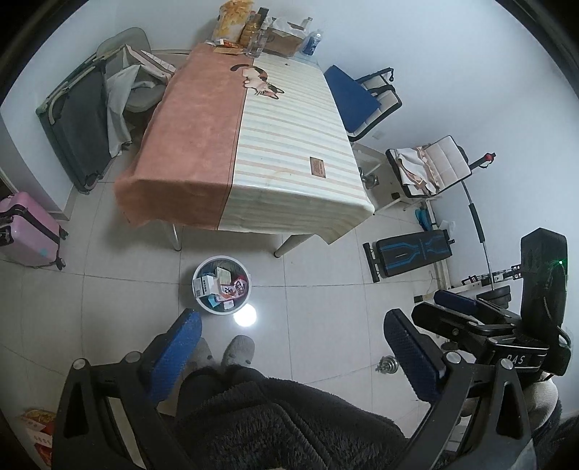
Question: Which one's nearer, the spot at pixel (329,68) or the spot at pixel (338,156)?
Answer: spot at pixel (338,156)

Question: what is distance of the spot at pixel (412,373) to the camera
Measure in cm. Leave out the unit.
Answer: 7.8

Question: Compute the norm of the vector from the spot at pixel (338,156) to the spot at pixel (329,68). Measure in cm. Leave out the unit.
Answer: 98.8

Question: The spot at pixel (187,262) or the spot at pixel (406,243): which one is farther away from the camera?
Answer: spot at pixel (406,243)

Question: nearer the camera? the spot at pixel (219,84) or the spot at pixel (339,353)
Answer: spot at pixel (219,84)

